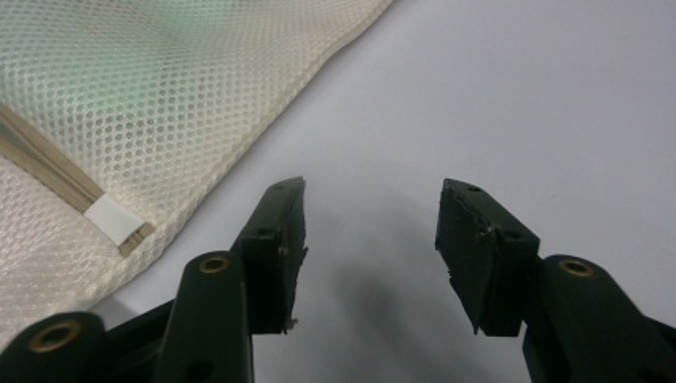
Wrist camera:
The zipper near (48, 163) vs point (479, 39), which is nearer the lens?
The zipper near (48, 163).
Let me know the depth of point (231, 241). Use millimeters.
142 millimeters.
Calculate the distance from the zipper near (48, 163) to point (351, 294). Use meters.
0.135 meters.
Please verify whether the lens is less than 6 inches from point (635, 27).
No.
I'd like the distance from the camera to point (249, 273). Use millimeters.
77 millimeters.
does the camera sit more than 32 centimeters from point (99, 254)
No.
